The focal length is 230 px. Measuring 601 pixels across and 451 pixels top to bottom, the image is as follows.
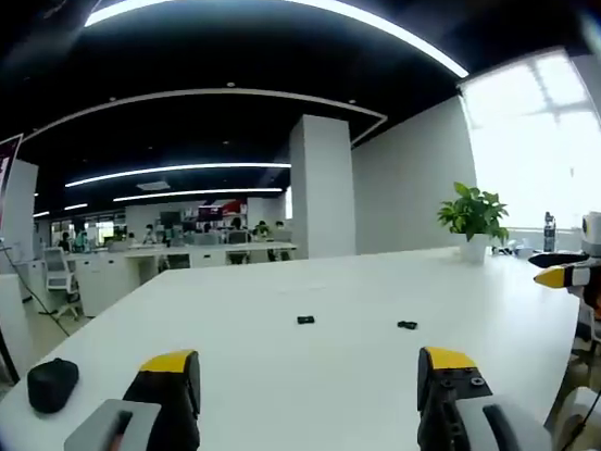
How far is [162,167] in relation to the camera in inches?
165.26

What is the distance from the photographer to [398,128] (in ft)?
10.26

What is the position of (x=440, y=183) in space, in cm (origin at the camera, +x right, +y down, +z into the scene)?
(175.2, -56.9, 248.1)

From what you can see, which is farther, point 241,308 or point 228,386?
point 241,308

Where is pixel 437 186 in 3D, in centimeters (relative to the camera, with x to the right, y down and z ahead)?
(172.6, -53.1, 252.6)

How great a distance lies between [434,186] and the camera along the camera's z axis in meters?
2.58

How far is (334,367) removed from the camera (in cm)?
21.2

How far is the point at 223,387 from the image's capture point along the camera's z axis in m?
0.17

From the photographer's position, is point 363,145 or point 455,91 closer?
point 455,91

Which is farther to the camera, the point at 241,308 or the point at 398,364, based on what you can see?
the point at 241,308

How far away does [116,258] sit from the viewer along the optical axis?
192.3 cm

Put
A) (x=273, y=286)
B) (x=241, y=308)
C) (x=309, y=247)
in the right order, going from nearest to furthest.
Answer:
(x=241, y=308)
(x=273, y=286)
(x=309, y=247)

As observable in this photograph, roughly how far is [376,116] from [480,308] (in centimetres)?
353.9

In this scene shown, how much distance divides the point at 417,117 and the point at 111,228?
7109mm

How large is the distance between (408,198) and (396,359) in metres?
3.21

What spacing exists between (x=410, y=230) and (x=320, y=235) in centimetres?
129.1

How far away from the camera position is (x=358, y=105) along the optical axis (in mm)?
2985

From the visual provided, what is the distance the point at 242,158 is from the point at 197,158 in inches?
38.79

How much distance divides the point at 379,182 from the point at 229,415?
383.9 centimetres

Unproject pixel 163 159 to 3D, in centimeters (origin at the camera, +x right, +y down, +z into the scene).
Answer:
(-288.7, -147.0, 413.5)

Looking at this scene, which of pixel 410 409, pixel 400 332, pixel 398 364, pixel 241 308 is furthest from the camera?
pixel 241 308

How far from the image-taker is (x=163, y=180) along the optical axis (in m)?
4.77

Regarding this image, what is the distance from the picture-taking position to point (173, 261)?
8.967ft
